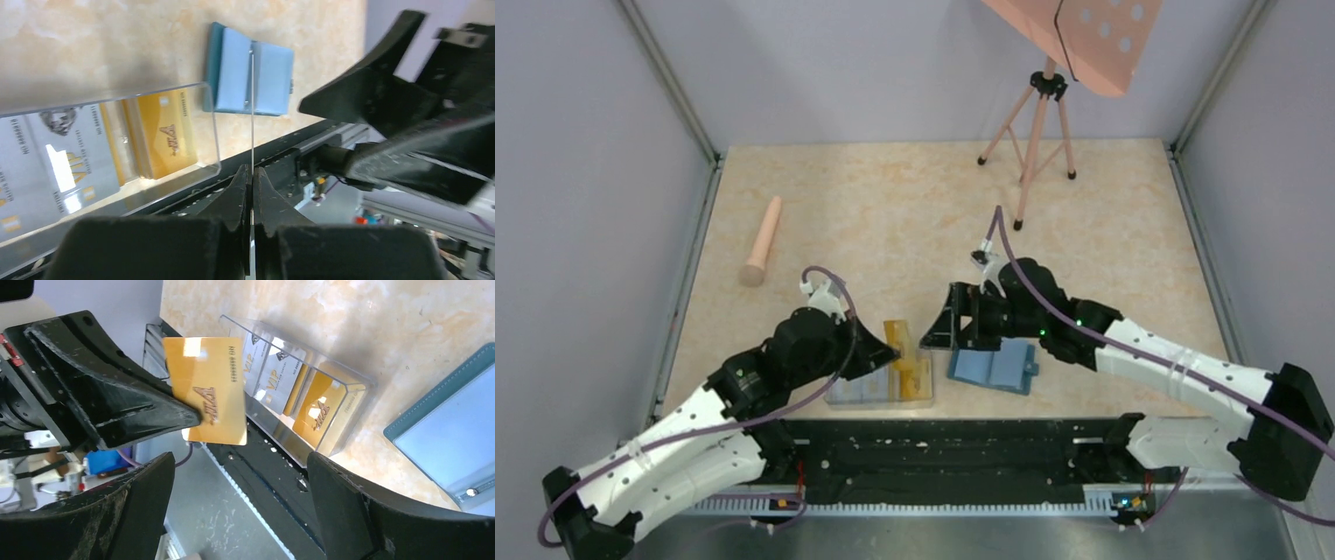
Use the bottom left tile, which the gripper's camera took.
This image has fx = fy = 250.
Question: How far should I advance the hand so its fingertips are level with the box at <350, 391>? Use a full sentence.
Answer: The remaining forward travel before the fingers are even with the box at <350, 391> is 9.6 cm.

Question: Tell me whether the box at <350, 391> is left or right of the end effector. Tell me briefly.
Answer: The box at <350, 391> lies to the gripper's right.

